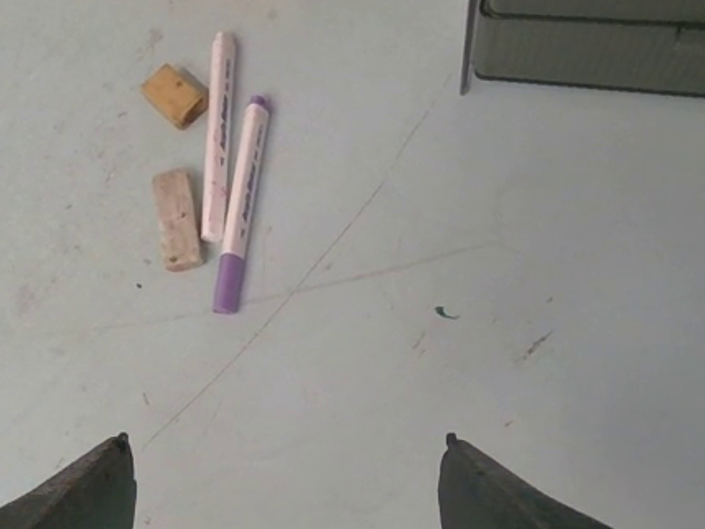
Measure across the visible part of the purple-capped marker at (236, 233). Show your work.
Physical size ≈ 12.5 cm
Opposite edges: (224, 313), (258, 95)
Size in the image = √((258 - 224)² + (313 - 95)²) = 221 px
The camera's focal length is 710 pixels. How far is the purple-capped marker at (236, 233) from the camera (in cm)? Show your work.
Depth = focal length × physical size / size in the image = 710 × 12.5 / 221 = 40.2 cm
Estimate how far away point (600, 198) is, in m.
0.355
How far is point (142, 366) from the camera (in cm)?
37.9
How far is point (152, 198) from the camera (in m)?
0.398
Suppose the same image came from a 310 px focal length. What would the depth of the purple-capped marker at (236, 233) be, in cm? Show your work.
Depth = focal length × physical size / size in the image = 310 × 12.5 / 221 = 17.5 cm
